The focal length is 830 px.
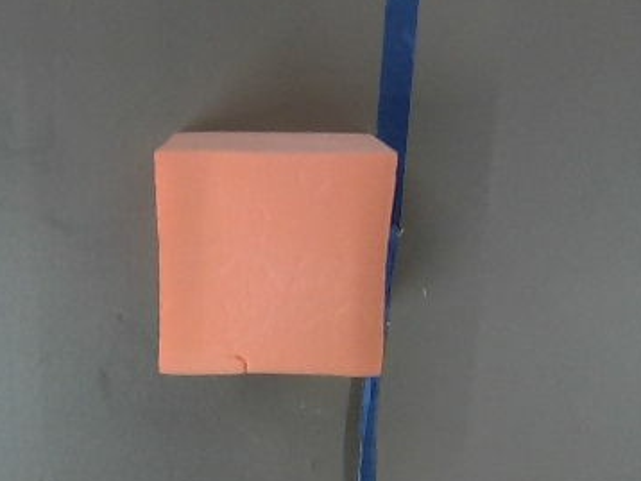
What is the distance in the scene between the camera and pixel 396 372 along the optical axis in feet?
0.944

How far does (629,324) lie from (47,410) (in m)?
0.203

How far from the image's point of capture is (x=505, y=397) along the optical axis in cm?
29.2

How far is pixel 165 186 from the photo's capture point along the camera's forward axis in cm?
21.1

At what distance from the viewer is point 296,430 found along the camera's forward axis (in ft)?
0.953

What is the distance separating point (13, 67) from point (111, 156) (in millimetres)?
41

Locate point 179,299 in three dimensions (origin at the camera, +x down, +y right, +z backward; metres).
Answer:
(0.016, -0.037, -0.216)

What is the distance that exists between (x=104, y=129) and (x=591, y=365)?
18.2 cm

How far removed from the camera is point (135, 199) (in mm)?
270

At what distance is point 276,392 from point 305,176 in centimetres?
10.3

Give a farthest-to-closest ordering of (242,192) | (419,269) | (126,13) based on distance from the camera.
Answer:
(419,269), (126,13), (242,192)

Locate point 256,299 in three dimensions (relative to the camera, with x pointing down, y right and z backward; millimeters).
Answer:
(16, -17, -217)

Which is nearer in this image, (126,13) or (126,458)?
(126,13)

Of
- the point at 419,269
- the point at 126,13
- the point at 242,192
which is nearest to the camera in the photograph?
the point at 242,192

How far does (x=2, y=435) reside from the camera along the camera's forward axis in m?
0.285

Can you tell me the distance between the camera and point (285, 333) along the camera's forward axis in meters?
0.220

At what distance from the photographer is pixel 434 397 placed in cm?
29.1

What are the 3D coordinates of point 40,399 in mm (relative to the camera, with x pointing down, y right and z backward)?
(56, -98, -283)

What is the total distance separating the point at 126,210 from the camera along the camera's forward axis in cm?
27.1

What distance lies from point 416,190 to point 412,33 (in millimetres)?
49

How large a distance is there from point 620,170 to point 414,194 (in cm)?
6.6

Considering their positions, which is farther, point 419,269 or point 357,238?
point 419,269
